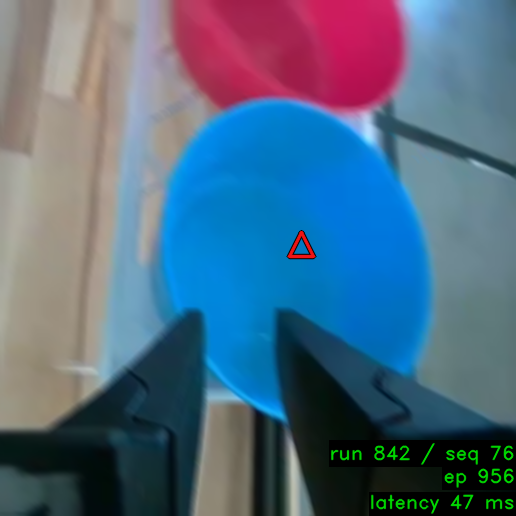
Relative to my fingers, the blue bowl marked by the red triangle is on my right.
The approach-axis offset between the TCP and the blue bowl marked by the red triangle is 10.8cm.
